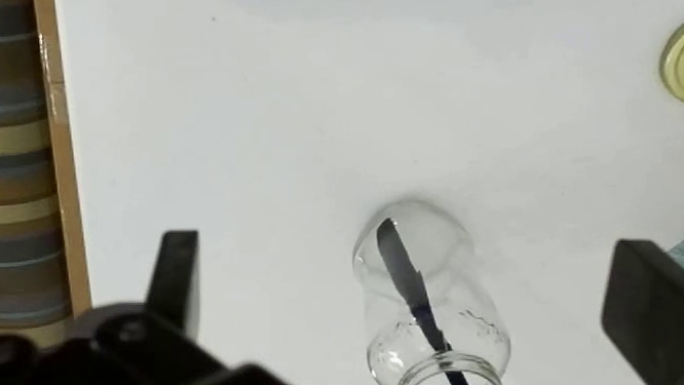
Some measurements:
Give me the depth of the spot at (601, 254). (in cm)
62.3 cm from the camera.

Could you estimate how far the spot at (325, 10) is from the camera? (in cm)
It's 50.4 cm away.

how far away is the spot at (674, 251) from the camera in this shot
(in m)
The spot at (674, 251) sits about 0.624 m away.

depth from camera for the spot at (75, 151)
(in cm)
Roughly 53.9 cm from the viewpoint.

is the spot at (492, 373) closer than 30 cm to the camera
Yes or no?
No.

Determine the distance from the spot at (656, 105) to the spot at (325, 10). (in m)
Looks like 0.248 m.

